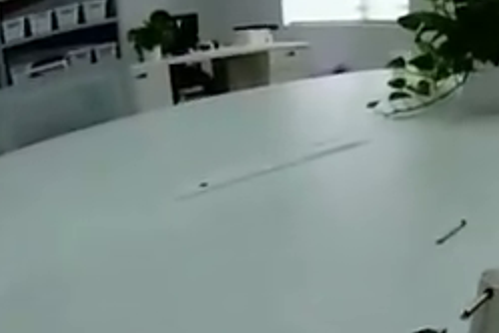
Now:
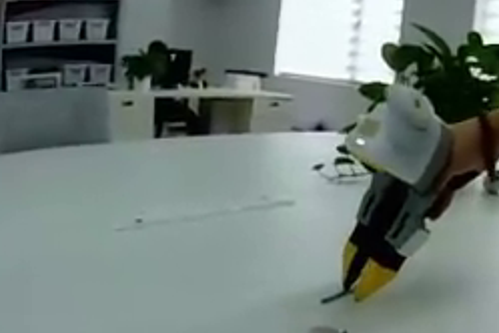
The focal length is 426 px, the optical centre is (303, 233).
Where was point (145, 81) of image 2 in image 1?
[155, 50]
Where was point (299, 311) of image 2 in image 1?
[417, 256]
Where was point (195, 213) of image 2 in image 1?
[261, 168]
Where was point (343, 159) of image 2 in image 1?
[397, 93]
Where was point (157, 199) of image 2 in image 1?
[214, 160]
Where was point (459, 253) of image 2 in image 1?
out of view
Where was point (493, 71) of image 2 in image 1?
out of view
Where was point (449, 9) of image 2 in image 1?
out of view
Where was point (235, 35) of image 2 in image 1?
out of view
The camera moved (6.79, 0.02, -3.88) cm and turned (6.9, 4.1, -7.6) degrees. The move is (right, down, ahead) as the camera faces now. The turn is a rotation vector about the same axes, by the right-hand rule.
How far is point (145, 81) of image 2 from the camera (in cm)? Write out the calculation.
Match in image 1: (155, 50)
Lens distortion: too large to triangulate
Depth ≈ 311.4 cm
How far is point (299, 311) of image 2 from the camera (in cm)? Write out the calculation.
Match in image 1: (417, 256)
Lens distortion: small
Corrected for the turn = (417, 256) rotated by (-6.9, -4.1, 7.6) degrees = (379, 320)
Parallax in x = 379 − 299 = 80 px
Pixels from centre = 379 − 303 = 76 px
Depth = (focal length × move right − pixels from centre × move ahead) ÷ parallax = (426 × 6.79 − 76 × (-3.88)) ÷ 80 = (2892.54 − (-294.88)) ÷ 80 = 3187.42 ÷ 80 = 39.8 cm
